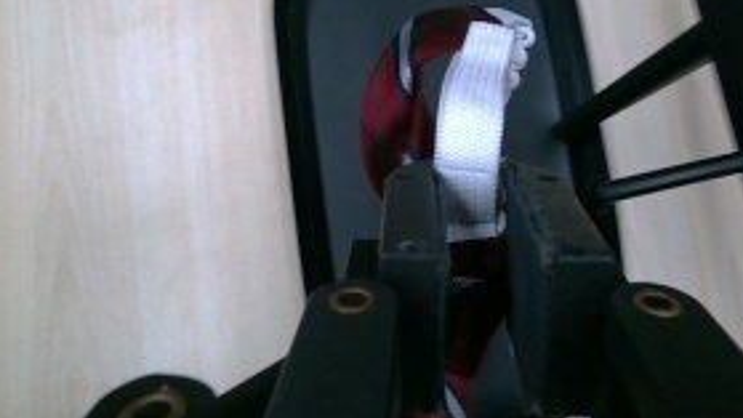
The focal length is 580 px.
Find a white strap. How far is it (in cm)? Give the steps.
Location: (480, 78)
Edges: (437, 119), (503, 130)
Size in the image = √((503 - 437)² + (130 - 119)²) = 67 px
True size ≈ 1.2 cm
Depth = focal length × true size / size in the image = 580 × 1.2 / 67 = 10.4 cm
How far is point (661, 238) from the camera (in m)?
0.313
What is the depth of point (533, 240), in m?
0.080
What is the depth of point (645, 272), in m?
0.311
